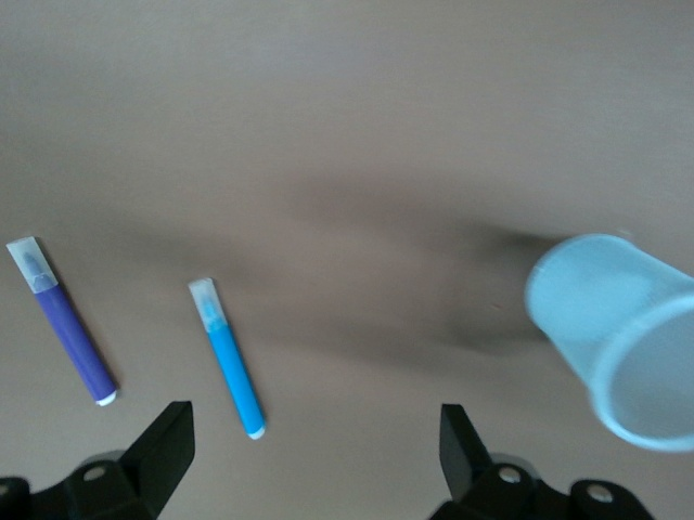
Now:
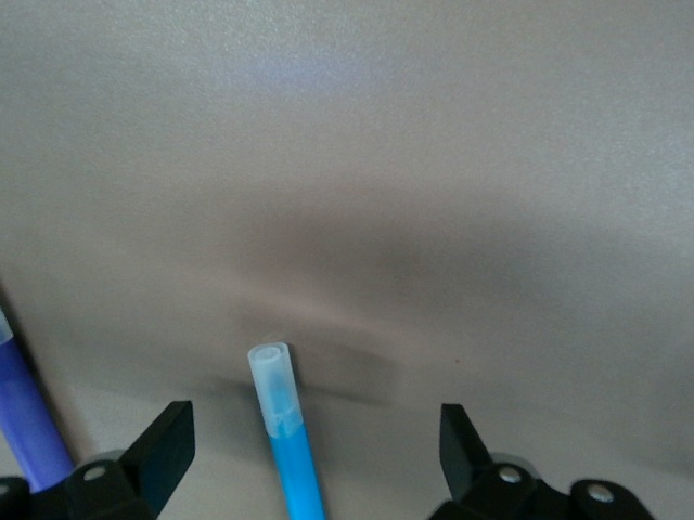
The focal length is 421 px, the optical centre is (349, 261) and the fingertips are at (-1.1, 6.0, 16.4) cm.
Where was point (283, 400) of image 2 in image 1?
[211, 310]
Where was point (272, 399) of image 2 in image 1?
[205, 309]
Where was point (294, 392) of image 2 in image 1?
[218, 305]
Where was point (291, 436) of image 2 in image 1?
[218, 329]
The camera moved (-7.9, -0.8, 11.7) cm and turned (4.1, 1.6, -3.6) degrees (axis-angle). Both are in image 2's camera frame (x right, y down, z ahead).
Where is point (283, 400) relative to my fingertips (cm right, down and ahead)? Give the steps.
In image 1: (211, 310)
Lens distortion: small
With the camera's turn undone = (211, 310) rotated by (-4.1, -1.6, 3.6) degrees = (193, 332)
Parallax in x = 193 − 283 = -90 px
Pixels from centre = 193 − 349 = -156 px
Depth = (focal length × move right − pixels from centre × move ahead) ÷ parallax = (421 × (-7.9) − (-156) × 11.7) ÷ (-90) = (-3325.9 − (-1825.2)) ÷ (-90) = -1500.7 ÷ (-90) = 16.7 cm
Right of the camera = (x − centre x) × depth ÷ focal length = (283 − 349) × 16.7 ÷ 421 = -2.6 cm
Down from the camera = (y − centre y) × depth ÷ focal length = (400 − 261) × 16.7 ÷ 421 = 5.5 cm
Offset = (right, down, depth) − fingertips = (-2.6, 5.5, 16.7) − (-1.1, 6.0, 16.4) = (-1.5, -0.5, 0.3) cm
If I closed now, would that point be between the fingertips? yes
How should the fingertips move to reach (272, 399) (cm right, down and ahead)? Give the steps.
In image 1: (205, 309)
Lens distortion: small
With the camera's turn undone = (205, 309) rotated by (-4.1, -1.6, 3.6) degrees = (186, 331)
Parallax in x = 186 − 272 = -86 px
Pixels from centre = 186 − 349 = -163 px
Depth = (focal length × move right − pixels from centre × move ahead) ÷ parallax = (421 × (-7.9) − (-163) × 11.7) ÷ (-86) = (-3325.9 − (-1907.1)) ÷ (-86) = -1418.8 ÷ (-86) = 16.5 cm
Right of the camera = (x − centre x) × depth ÷ focal length = (272 − 349) × 16.5 ÷ 421 = -3.0 cm
Down from the camera = (y − centre y) × depth ÷ focal length = (399 − 261) × 16.5 ÷ 421 = 5.4 cm
Offset = (right, down, depth) − fingertips = (-3.0, 5.4, 16.5) − (-1.1, 6.0, 16.4) = (-1.9, -0.6, 0.1) cm
If I closed now, would that point be between the fingertips? yes
